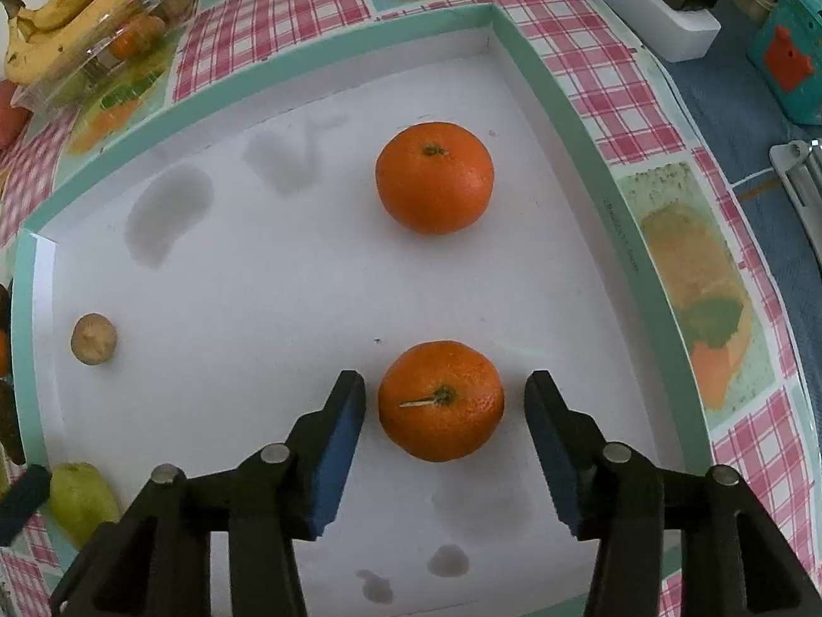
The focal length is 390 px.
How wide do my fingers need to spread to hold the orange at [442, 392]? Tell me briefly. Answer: I'd say 3.5 cm.
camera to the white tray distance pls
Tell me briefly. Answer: 13.8 cm from the camera.
